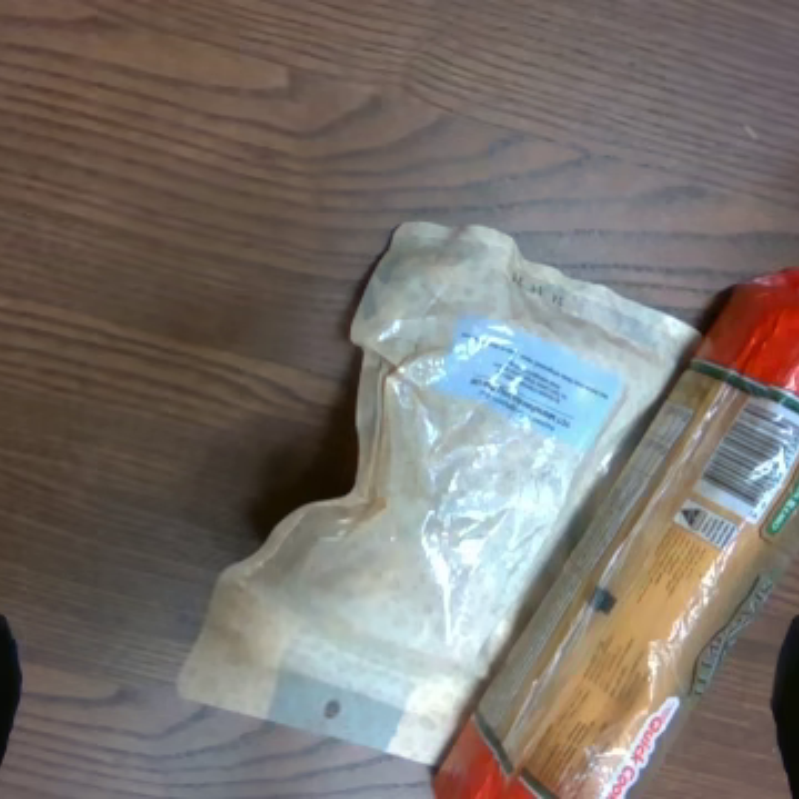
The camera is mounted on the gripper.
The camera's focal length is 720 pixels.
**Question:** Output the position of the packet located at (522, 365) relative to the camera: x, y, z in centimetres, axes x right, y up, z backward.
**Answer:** (5.4, 1.5, -28.6)

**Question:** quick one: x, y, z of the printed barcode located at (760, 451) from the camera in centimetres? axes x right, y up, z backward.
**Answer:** (14.1, -1.8, -27.0)

